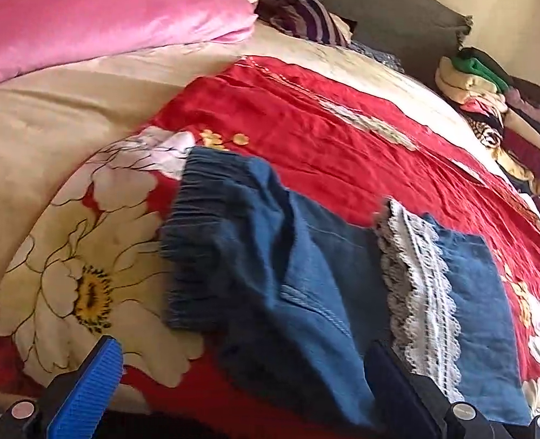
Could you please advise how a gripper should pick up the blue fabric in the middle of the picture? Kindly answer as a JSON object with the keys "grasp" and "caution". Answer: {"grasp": "pinch a raised fold from above and lift slowly", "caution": "avoid catching the cover underneath or pulling on any trim"}
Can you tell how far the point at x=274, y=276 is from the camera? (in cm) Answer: 16.1 cm
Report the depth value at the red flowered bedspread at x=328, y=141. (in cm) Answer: 41.0 cm
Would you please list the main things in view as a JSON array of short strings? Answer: ["blue fabric items", "white lace trim", "red flowered bedspread", "pink bedding", "beige sheet", "stack of folded clothes", "striped cloth", "black gripper fingers"]
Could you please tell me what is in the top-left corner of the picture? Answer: It is a smooth, padded piece of pink bedding.
